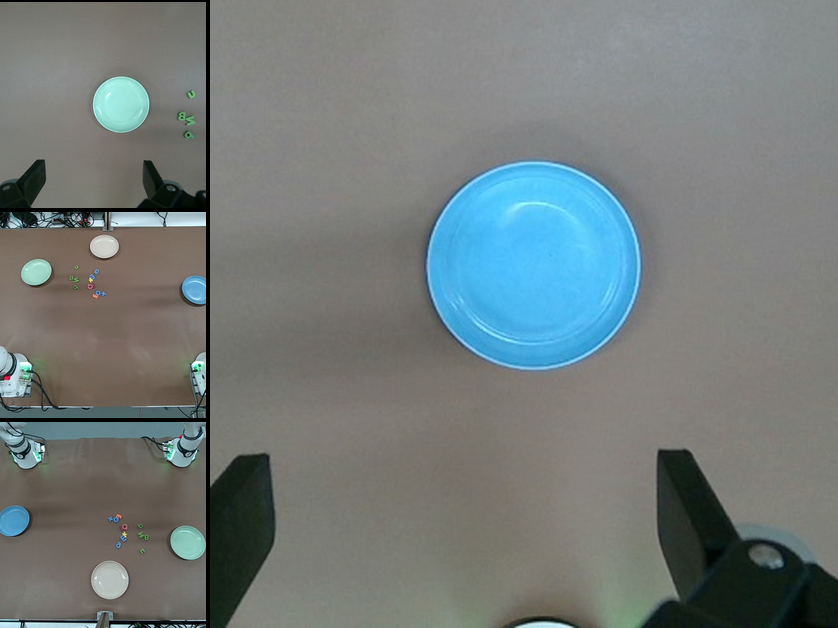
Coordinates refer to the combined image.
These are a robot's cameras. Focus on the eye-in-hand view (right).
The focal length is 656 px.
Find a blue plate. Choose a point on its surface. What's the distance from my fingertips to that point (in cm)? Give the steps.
Where the fingertips would meet: at (464, 463), depth ≈ 16.4 cm
Blue plate: at (532, 265), depth ≈ 62.5 cm
Forward = object depth − fingertip depth = 62.5 − 16.4 = 46.1 cm
Right of the fingertips ≈ 3.5 cm
Down from the fingertips ≈ -2.1 cm
Straight-line distance = √(forward² + right² + down²) = √(46.1² + 3.5² + (-2.1)²) = 46.3 cm
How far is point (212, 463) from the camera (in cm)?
67.3
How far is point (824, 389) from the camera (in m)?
0.642
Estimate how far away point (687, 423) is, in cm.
65.1
